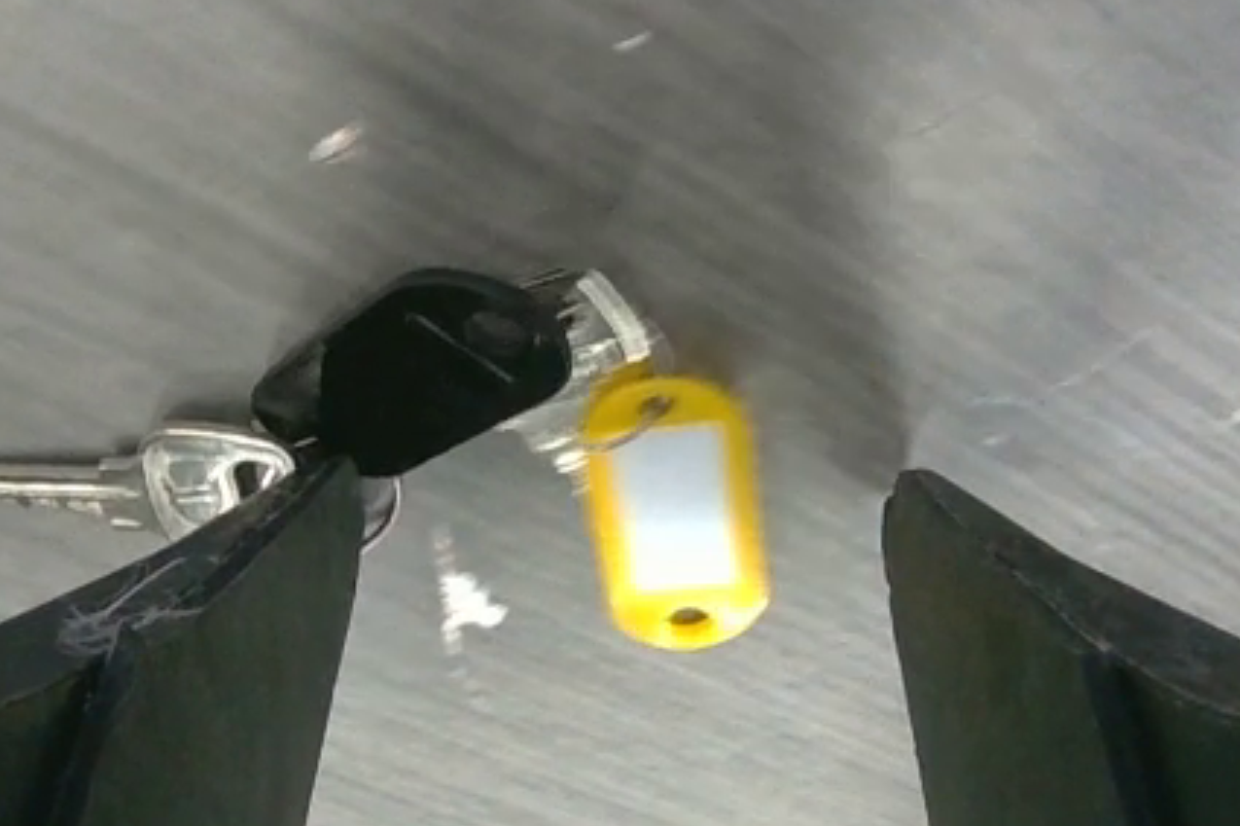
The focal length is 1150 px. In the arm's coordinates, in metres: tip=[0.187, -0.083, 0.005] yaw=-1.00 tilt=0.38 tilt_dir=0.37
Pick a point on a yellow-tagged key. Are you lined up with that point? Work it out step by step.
Yellow-tagged key: at (672, 509)
Where the gripper would land: (620, 484)
Offset right in the picture ≈ 0.007 m
Offset up in the picture ≈ -0.002 m
Picture right, in the arm's axes = (cos(yaw), sin(yaw)) = (cos(-1.00), sin(-1.00)) = (0.540, -0.841)
Picture up, in the arm's axes = (-sin(yaw), cos(yaw)) = (0.841, 0.540)
Move = offset right · picture right + offset up · picture up = 0.007 · (0.540, -0.841) + (-0.002) · (0.841, 0.540) = (0.002, -0.007) m
New position = tip + move = (0.187, -0.083) + (0.002, -0.007) = (0.189, -0.090) m
Distance to move = √(0.002² + (-0.007)²) = 0.007 m
Lined up (within 0.02 m)? 0.007 < 0.02, so yes
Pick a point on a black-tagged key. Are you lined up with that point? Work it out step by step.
Black-tagged key: at (427, 360)
Where the gripper would land: (620, 484)
Offset right in the picture ≈ -0.023 m
Offset up in the picture ≈ 0.021 m
Picture right, in the arm's axes = (cos(yaw), sin(yaw)) = (cos(-1.00), sin(-1.00)) = (0.540, -0.841)
Picture up, in the arm's axes = (-sin(yaw), cos(yaw)) = (0.841, 0.540)
Move = offset right · picture right + offset up · picture up = -0.023 · (0.540, -0.841) + 0.021 · (0.841, 0.540) = (0.005, 0.031) m
New position = tip + move = (0.187, -0.083) + (0.005, 0.031) = (0.192, -0.052) m
Distance to move = √(0.005² + 0.031²) = 0.031 m
Lined up (within 0.02 m)? 0.031 ≥ 0.02, so no
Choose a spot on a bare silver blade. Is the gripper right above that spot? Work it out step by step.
Bare silver blade: at (39, 485)
Where the gripper would land: (620, 484)
Offset right in the picture ≈ -0.075 m
Offset up in the picture ≈ 0.000 m
Picture right, in the arm's axes = (cos(yaw), sin(yaw)) = (cos(-1.00), sin(-1.00)) = (0.540, -0.841)
Picture up, in the arm's axes = (-sin(yaw), cos(yaw)) = (0.841, 0.540)
Move = offset right · picture right + offset up · picture up = -0.075 · (0.540, -0.841) + 0.000 · (0.841, 0.540) = (-0.041, 0.063) m
New position = tip + move = (0.187, -0.083) + (-0.041, 0.063) = (0.146, -0.020) m
Distance to move = √((-0.041)² + 0.063²) = 0.075 m
Lined up (within 0.02 m)? 0.075 ≥ 0.02, so no
